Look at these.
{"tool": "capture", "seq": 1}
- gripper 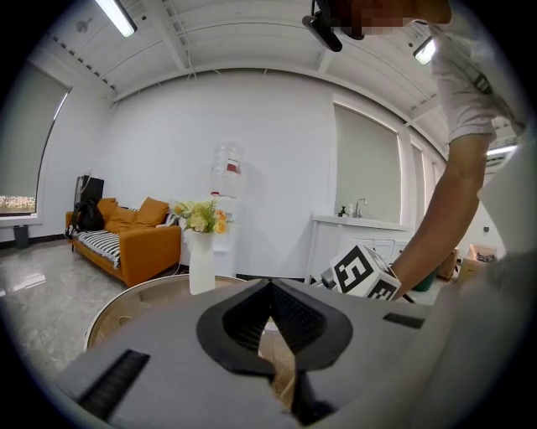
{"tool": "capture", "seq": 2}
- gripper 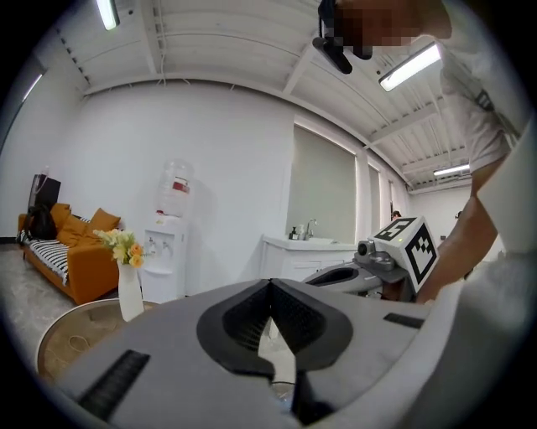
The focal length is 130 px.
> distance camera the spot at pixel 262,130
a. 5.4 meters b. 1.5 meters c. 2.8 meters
b
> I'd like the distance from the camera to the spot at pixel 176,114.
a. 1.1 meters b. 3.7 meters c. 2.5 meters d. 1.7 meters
a
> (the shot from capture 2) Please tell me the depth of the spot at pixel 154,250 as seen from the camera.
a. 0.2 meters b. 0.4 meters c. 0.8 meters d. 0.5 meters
c
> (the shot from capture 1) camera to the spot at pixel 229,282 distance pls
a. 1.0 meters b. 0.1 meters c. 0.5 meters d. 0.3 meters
c
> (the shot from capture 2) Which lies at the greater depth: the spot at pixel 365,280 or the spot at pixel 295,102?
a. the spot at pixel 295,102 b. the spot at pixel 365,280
a
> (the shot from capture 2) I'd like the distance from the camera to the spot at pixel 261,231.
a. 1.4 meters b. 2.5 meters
a
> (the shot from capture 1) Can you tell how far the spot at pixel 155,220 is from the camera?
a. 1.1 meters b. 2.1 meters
a
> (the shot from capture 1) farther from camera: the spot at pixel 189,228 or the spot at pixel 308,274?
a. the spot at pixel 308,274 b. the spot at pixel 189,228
a
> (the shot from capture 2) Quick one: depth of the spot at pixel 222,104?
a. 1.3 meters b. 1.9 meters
a
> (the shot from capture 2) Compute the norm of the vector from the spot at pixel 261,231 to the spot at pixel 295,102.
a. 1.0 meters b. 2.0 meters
b
